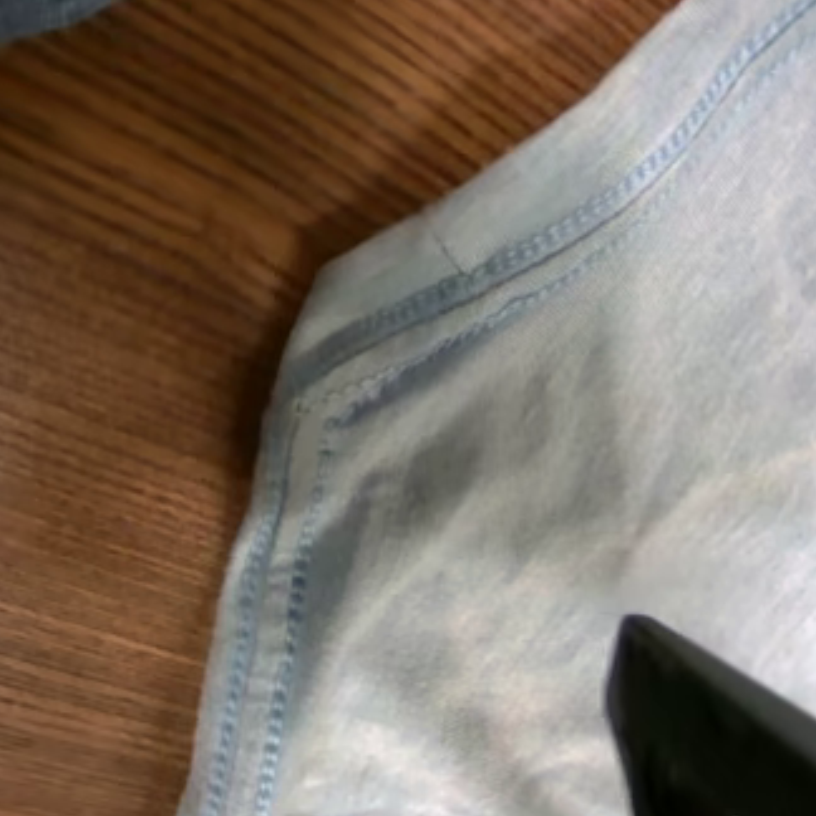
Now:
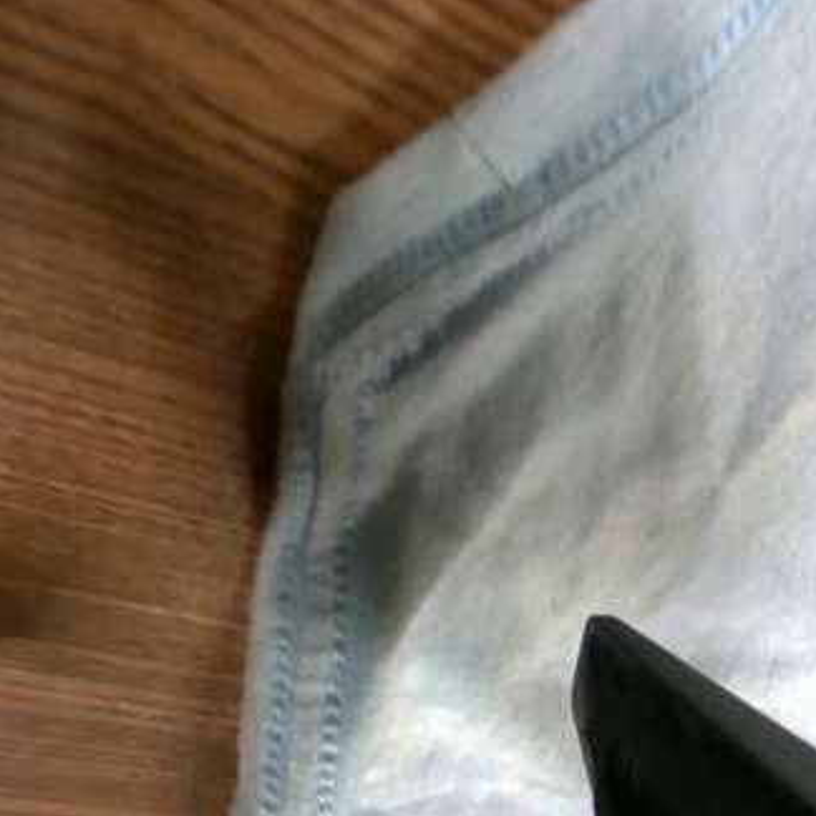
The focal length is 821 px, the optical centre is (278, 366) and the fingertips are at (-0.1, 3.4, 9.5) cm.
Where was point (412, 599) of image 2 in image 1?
[357, 613]
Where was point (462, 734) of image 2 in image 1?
[394, 752]
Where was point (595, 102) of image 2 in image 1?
[534, 214]
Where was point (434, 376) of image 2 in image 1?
[389, 421]
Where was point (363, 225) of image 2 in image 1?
[343, 290]
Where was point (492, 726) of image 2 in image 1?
[421, 747]
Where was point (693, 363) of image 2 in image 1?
[609, 438]
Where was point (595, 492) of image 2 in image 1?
[521, 541]
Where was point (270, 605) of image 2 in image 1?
[233, 609]
